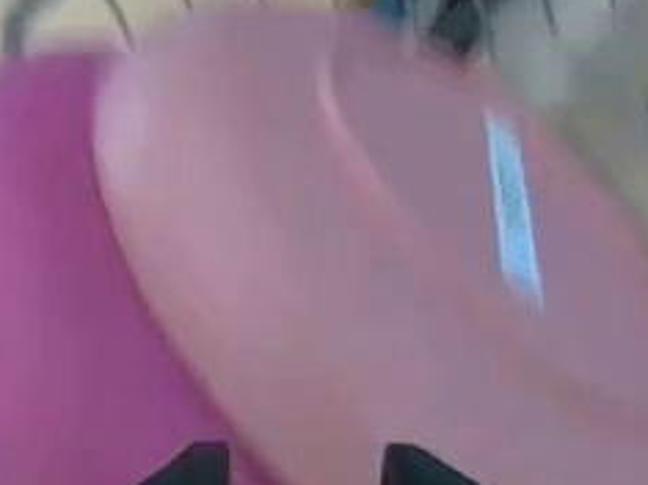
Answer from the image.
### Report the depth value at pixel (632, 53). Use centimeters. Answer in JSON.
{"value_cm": 42.0}

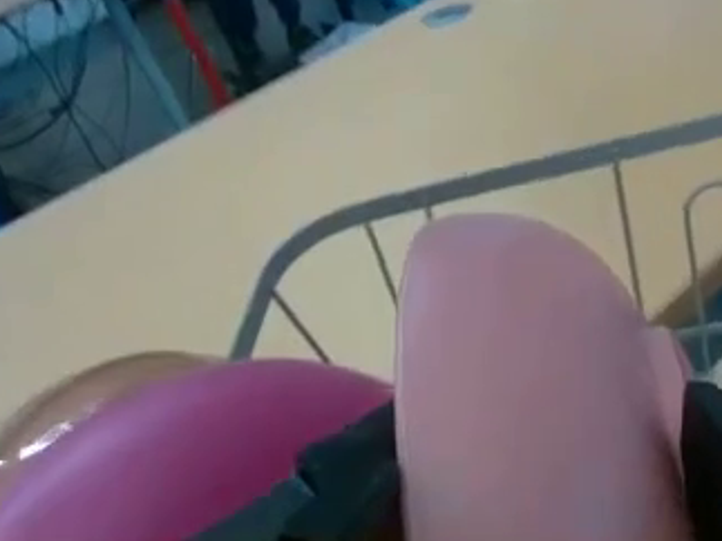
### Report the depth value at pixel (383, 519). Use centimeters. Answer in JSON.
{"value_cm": 7.3}

